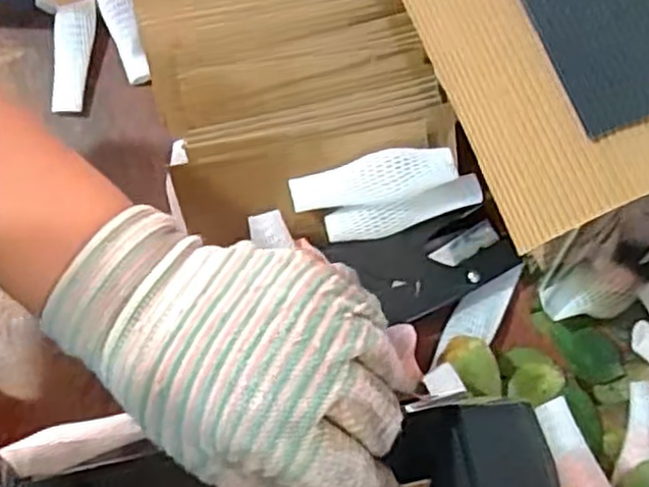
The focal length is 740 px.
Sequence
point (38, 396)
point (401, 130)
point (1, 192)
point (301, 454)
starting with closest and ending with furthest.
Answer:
point (301, 454), point (1, 192), point (401, 130), point (38, 396)

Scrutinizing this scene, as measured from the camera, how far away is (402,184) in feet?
1.293

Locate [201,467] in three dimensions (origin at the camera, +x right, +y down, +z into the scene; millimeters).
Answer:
(-41, 74, 249)

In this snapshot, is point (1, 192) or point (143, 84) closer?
point (1, 192)

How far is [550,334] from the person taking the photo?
43.1cm

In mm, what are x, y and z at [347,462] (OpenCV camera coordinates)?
(7, 69, 235)

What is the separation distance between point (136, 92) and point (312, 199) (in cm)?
15.5

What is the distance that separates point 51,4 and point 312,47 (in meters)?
0.181

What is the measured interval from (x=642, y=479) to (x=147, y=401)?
249 mm

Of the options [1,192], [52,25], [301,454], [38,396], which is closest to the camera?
[301,454]

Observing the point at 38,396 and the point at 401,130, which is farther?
the point at 38,396

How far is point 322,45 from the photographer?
0.411 m

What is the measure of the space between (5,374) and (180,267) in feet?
0.777

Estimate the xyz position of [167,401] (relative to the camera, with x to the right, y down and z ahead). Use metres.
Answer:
(-0.050, 0.050, 0.237)

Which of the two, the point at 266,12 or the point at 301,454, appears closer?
the point at 301,454

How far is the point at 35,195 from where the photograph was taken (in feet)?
0.845

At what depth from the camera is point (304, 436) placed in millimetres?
229

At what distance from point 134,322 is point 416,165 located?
0.194m

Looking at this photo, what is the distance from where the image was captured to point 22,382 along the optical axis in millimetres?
443

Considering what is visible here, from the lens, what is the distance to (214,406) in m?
0.228

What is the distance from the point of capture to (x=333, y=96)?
40.3 cm

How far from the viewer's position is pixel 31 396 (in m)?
0.439

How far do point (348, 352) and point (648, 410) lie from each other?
0.209 meters
